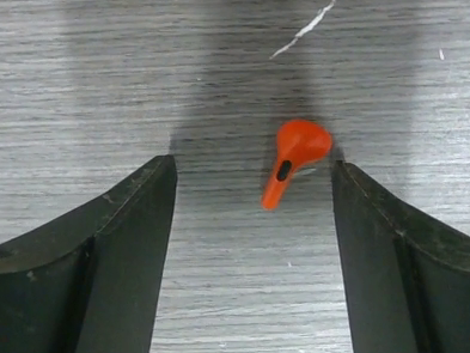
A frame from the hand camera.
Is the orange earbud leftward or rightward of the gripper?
right

